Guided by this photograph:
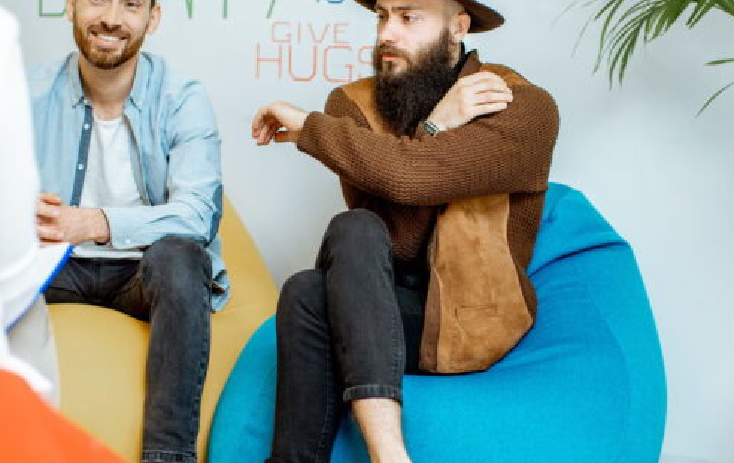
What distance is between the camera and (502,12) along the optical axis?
2.64 m

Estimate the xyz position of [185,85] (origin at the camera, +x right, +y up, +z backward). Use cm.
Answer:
(-45, 36, -233)

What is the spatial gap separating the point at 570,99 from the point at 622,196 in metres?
0.30

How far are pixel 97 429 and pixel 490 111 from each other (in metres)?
1.04

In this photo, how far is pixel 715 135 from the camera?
2471mm

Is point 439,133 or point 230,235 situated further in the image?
point 230,235

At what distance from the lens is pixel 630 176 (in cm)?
257

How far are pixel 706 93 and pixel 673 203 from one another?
0.30 meters

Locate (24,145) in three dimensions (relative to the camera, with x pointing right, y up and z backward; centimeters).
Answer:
(-28, 7, -76)

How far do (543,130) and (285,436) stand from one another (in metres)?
0.85

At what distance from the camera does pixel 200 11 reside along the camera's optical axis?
298 cm

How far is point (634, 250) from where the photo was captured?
2585 mm

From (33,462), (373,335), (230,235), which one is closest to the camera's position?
(33,462)

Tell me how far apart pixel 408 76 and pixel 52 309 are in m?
0.96

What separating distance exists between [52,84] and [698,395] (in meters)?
1.88

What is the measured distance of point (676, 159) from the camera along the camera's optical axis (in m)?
2.52

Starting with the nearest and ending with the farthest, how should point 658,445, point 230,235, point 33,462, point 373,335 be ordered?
1. point 33,462
2. point 373,335
3. point 658,445
4. point 230,235

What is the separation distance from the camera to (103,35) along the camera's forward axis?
225cm

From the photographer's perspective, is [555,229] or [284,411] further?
[555,229]

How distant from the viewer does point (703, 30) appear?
96.2 inches

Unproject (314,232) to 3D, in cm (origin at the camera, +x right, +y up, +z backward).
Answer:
(-17, 0, -296)

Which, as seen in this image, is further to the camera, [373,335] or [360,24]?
[360,24]

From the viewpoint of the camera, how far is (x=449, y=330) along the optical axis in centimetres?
193
